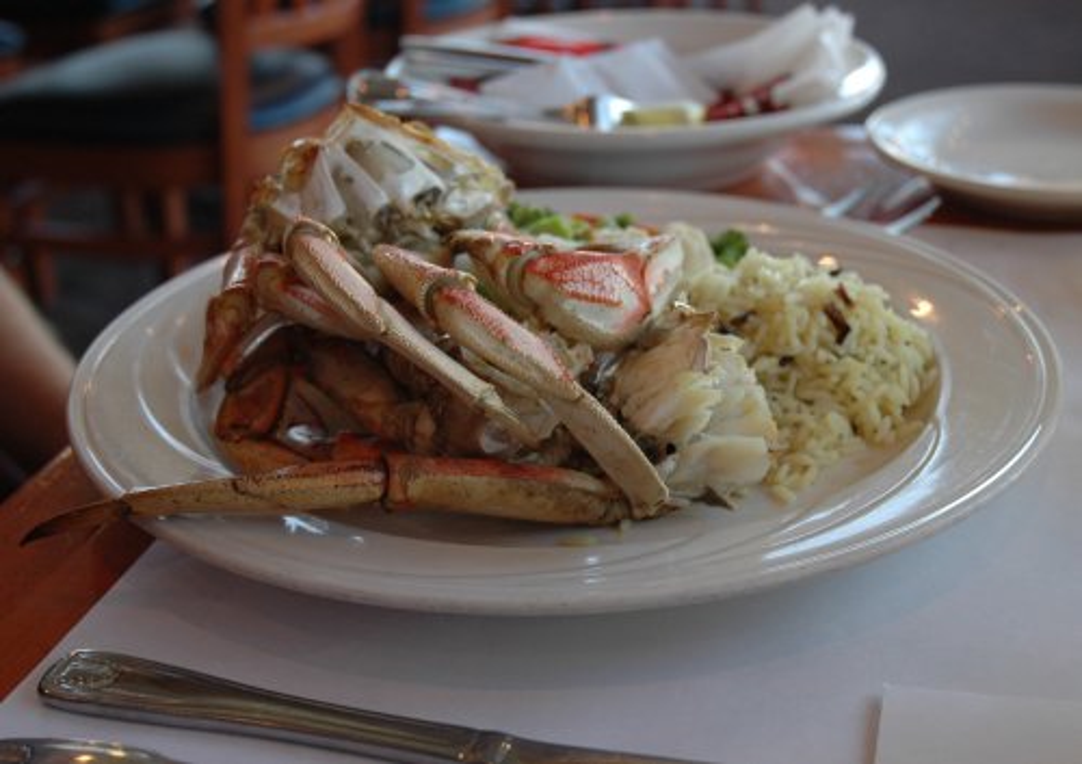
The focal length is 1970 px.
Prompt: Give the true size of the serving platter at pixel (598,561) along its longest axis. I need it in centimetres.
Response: About 30.5 cm

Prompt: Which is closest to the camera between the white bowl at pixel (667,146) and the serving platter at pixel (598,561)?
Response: The serving platter

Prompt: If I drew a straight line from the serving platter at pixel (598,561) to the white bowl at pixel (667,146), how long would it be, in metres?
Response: About 0.326 m

